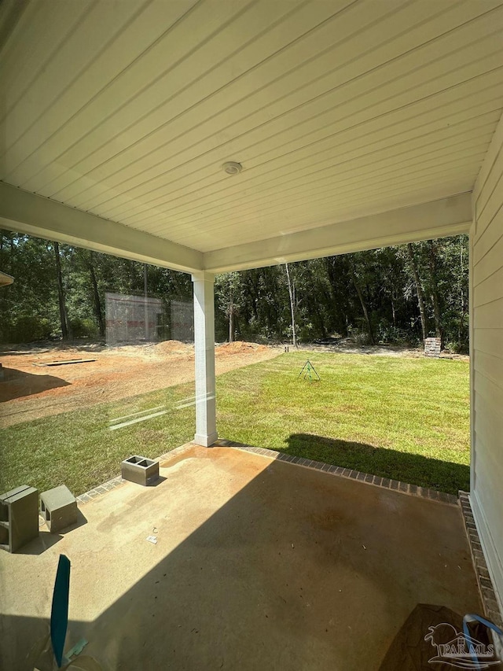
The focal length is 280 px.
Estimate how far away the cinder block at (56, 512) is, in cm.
179.5
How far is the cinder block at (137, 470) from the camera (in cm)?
247.1
